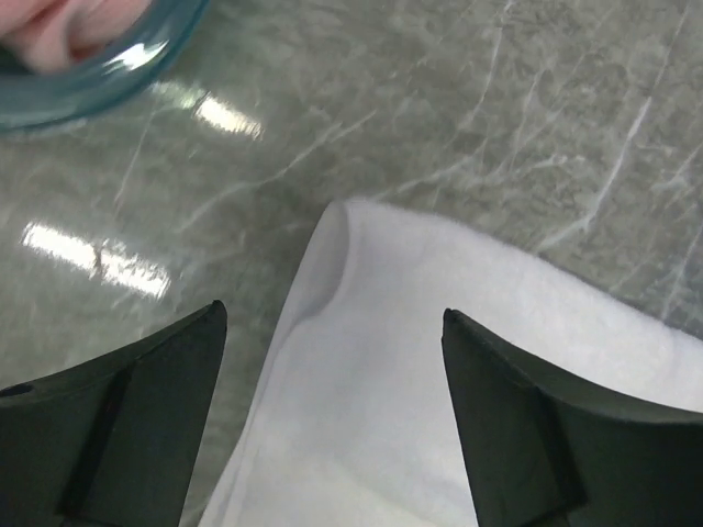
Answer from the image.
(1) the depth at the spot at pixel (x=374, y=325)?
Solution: 11.1 inches
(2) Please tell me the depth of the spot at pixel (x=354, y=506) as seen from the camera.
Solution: 12.1 inches
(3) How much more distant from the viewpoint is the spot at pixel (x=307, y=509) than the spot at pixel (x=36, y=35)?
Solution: 5.6 inches
